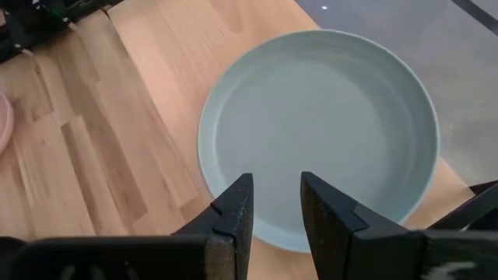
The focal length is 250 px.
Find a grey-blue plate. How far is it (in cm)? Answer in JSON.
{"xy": [319, 133], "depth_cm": 22.2}
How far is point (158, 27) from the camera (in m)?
0.306
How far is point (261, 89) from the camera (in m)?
0.238
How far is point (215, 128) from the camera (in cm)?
23.1
